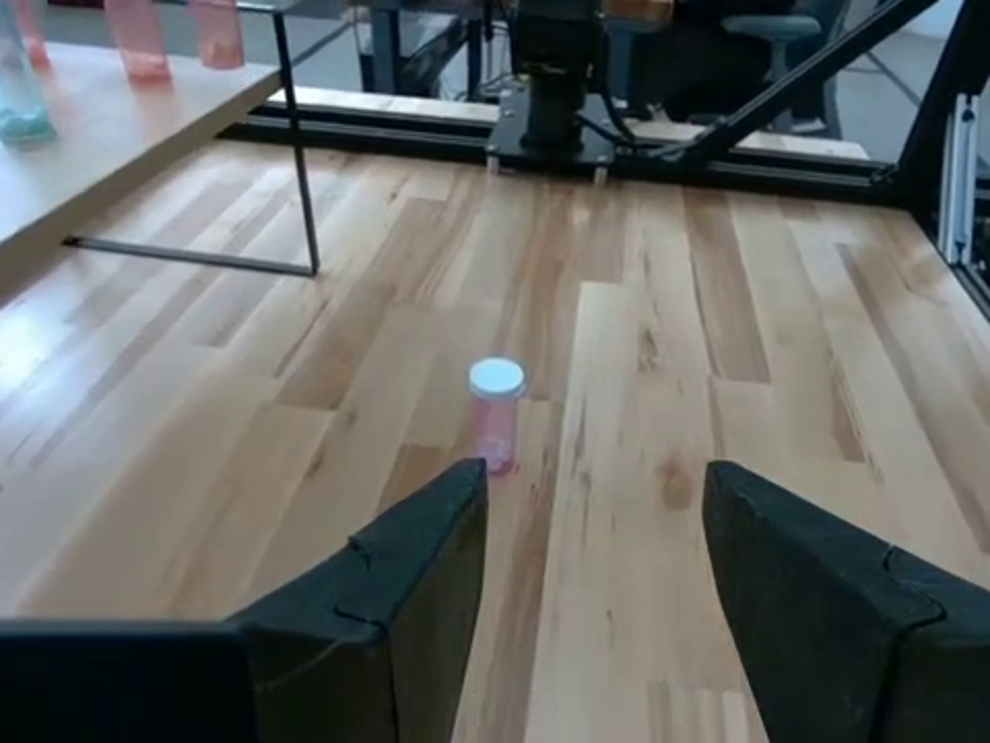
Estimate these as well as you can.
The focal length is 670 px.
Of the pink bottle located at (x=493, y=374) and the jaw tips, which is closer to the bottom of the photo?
The jaw tips are closer to the bottom edge than the pink bottle located at (x=493, y=374).
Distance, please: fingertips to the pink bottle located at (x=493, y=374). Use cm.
My estimate: 22.1 centimeters.
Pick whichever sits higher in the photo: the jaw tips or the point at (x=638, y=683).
The jaw tips are higher in the photo.
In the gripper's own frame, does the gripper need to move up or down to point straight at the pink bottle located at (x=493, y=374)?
Move the gripper down.
